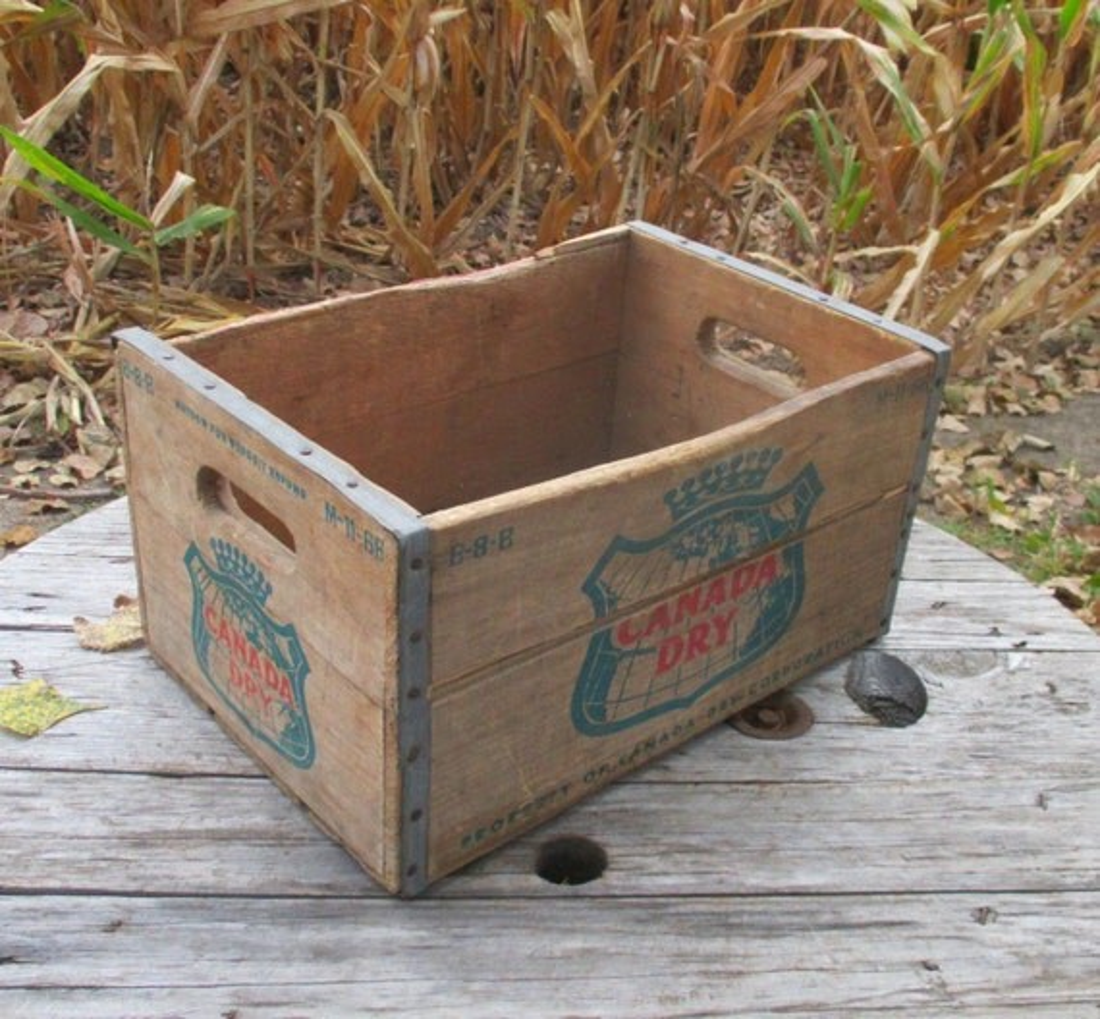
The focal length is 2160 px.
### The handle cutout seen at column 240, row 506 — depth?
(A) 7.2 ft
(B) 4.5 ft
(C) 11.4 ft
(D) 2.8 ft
(B)

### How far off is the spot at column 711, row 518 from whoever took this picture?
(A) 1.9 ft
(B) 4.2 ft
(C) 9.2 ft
(B)

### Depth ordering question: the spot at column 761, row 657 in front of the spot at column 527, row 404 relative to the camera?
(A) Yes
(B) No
(A)

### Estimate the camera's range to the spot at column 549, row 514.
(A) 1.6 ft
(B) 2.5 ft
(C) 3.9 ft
(C)

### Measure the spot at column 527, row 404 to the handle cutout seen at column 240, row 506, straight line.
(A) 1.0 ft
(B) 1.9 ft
(A)

